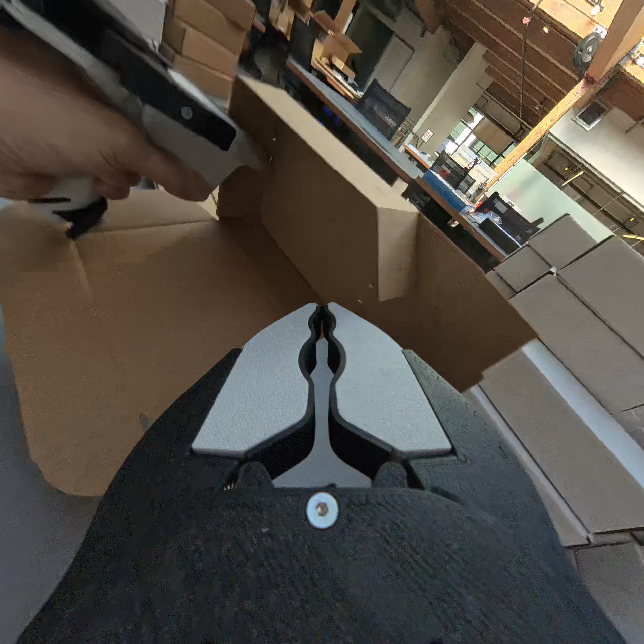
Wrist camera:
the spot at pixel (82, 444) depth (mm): 122
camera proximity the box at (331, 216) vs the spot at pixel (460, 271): spot at pixel (460, 271)
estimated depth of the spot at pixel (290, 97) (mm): 189
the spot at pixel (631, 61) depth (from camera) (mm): 4019
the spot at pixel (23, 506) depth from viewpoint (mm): 142
